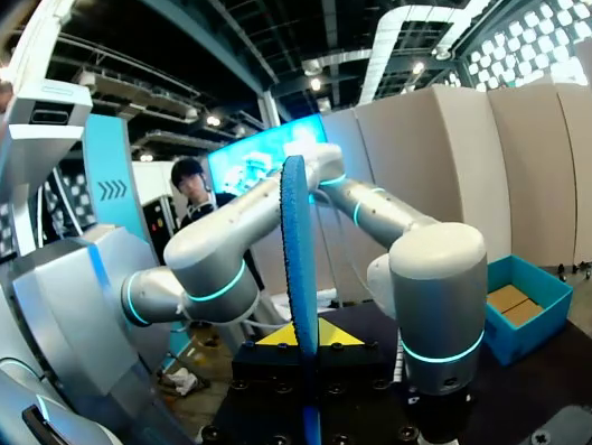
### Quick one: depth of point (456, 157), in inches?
around 54.8 in

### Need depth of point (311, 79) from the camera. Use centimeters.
around 473.0 cm

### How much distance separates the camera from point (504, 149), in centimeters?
around 144.4 cm

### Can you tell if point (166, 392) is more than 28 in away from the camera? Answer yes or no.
yes

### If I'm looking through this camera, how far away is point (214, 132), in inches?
around 213.4 in

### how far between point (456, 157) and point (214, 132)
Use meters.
around 5.469 m

